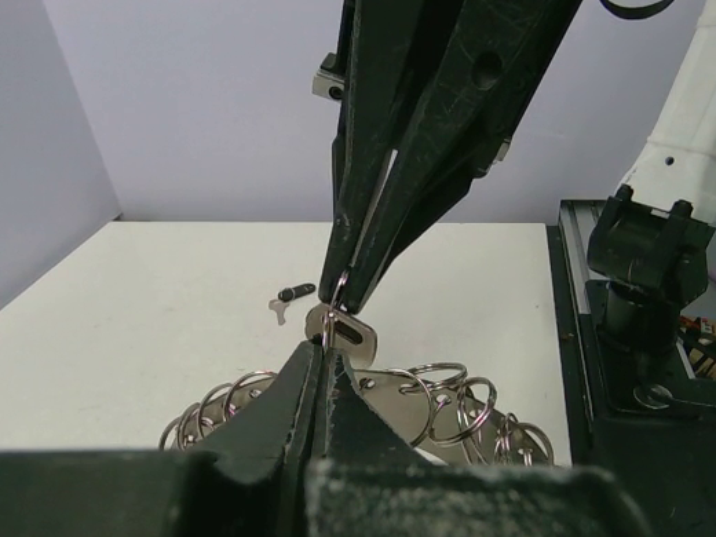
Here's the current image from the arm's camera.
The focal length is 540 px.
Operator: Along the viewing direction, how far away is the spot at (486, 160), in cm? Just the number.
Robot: 20.8
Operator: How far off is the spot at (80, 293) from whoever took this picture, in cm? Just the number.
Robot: 71.1
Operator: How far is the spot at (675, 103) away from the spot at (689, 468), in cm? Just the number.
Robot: 27.8
